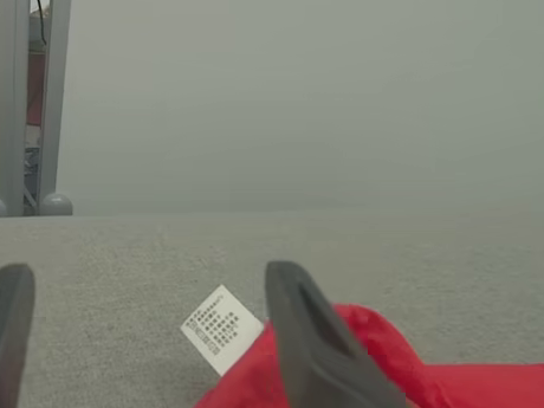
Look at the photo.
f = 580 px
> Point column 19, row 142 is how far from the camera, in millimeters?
597 millimeters
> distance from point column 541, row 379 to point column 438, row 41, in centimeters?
55.6 centimeters
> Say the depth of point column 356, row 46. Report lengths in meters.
0.721 meters
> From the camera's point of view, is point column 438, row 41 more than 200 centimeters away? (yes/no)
no
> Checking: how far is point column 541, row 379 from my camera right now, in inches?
11.3 inches
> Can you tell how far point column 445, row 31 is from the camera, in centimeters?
76.1 centimeters
